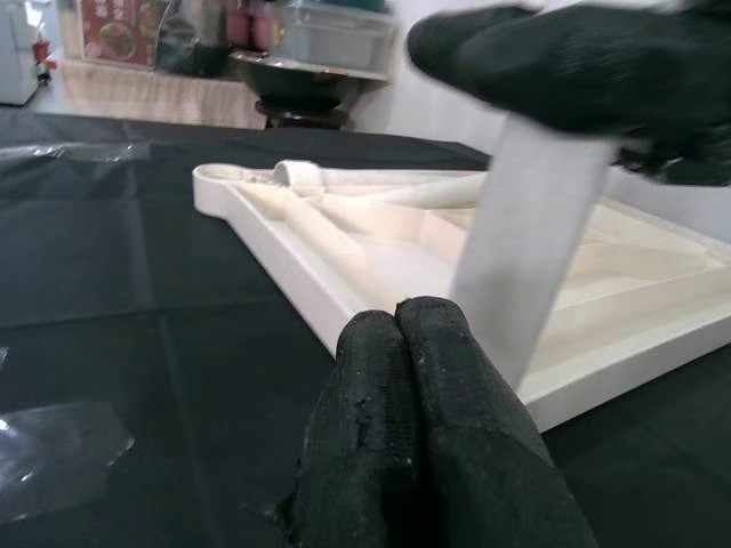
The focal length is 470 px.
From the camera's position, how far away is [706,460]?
22.8 cm

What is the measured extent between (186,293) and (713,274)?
0.369m

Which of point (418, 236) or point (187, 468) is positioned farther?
point (418, 236)

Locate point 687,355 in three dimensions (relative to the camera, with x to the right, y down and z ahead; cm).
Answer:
(19.8, 5.0, 28.7)

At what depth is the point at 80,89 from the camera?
108.6 cm

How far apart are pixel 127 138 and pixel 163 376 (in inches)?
17.11

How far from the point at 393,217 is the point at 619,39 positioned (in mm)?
301

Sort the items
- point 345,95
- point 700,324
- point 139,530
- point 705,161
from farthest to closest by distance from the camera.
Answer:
1. point 345,95
2. point 700,324
3. point 139,530
4. point 705,161

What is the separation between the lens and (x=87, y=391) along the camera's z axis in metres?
0.199

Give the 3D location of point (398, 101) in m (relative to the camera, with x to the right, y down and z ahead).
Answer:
(0.065, -0.397, 1.053)

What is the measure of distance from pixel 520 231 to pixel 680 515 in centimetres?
15.9

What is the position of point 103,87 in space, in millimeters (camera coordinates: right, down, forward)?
(-639, -452, 1104)

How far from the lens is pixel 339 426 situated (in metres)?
0.062

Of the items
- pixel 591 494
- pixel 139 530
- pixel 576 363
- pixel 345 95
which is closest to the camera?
pixel 139 530

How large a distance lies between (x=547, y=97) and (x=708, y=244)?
397 mm

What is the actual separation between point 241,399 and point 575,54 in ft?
0.606

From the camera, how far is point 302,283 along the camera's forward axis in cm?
27.1

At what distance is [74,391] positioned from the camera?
198 millimetres

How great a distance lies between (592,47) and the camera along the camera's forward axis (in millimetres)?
96

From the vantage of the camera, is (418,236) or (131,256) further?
(418,236)

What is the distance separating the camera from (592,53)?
9.6cm

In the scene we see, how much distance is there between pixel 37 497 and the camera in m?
0.156

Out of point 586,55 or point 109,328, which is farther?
point 109,328
